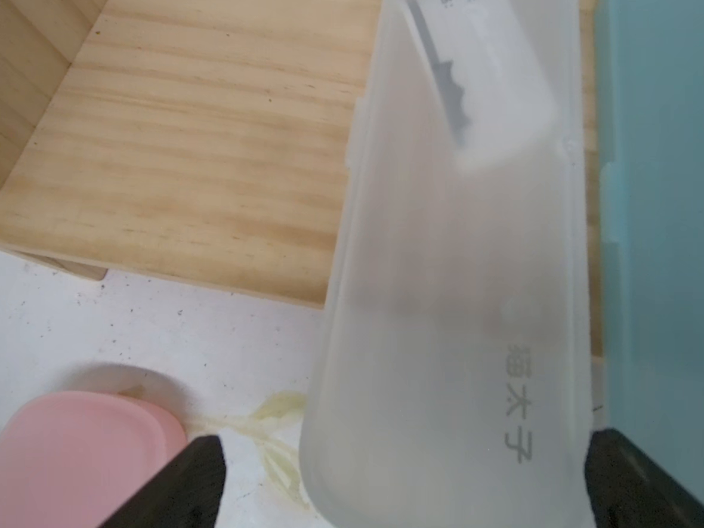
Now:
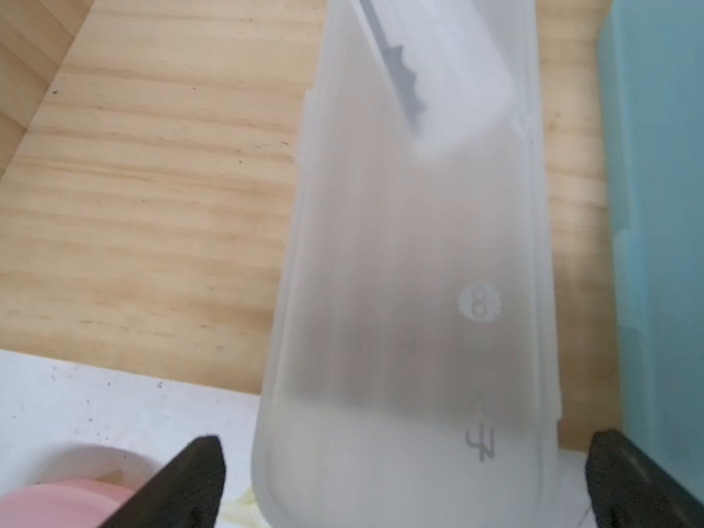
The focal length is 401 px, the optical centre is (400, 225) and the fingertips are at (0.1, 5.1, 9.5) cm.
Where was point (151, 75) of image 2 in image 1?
[187, 21]
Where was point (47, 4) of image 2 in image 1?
out of view
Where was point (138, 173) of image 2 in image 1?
[175, 106]
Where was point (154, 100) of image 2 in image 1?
[190, 43]
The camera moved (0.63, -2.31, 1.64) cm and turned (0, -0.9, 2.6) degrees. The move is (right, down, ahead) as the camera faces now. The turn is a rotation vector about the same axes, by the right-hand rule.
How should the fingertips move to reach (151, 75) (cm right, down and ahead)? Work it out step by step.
Match in image 1: (187, 21)
Lens distortion: small, but non-square pixels can throw off triangulation
Depth ≈ 16.5 cm
Right of the camera ≈ -10.3 cm
Down from the camera ≈ -5.7 cm
From the fingertips = (right, down, depth) - fingertips = (-10.3, -5.7, 16.5) - (0.1, 5.1, 9.5) = (-10.4, -10.8, 7.0) cm
Would closing now pinch that exact spot? no
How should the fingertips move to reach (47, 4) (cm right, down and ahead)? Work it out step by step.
Match in image 1: out of view, so can't triangulate
Depth ≈ 16.3 cm
Right of the camera ≈ -14.4 cm
Down from the camera ≈ -8.4 cm
From the fingertips = (right, down, depth) - fingertips = (-14.4, -8.4, 16.3) - (0.1, 5.1, 9.5) = (-14.5, -13.5, 6.8) cm
Would closing now pinch that exact spot? no
